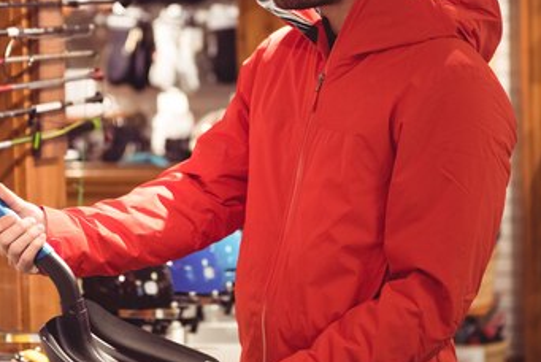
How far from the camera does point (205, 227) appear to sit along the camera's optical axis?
8.58 ft

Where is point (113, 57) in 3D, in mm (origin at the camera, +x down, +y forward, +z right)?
(-734, 8192, -937)

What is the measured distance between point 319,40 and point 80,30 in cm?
161

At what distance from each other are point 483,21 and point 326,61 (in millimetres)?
280

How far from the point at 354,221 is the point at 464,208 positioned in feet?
0.64

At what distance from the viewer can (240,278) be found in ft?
7.93

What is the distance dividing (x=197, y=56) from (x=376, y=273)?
237 inches

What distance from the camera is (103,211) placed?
2526 mm

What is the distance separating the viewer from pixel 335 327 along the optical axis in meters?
2.16

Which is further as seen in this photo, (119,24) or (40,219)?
(119,24)

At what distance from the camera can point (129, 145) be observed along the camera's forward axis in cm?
786

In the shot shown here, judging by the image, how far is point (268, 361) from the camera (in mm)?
2345

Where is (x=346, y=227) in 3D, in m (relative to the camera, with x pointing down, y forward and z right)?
(0.08, 2.23, 0.12)

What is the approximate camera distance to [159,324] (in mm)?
3936

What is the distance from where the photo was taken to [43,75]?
3.77 metres

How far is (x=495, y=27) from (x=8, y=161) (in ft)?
5.68

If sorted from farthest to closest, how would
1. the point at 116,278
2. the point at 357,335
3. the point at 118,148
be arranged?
the point at 118,148, the point at 116,278, the point at 357,335

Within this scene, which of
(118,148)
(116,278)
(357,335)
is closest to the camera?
(357,335)

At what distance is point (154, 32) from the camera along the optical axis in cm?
803

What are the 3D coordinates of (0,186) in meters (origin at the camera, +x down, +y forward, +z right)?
(0.01, 2.36, -0.46)

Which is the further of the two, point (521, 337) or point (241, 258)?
point (521, 337)

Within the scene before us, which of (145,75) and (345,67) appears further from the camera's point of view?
(145,75)

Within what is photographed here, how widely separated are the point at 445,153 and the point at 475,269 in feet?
0.64
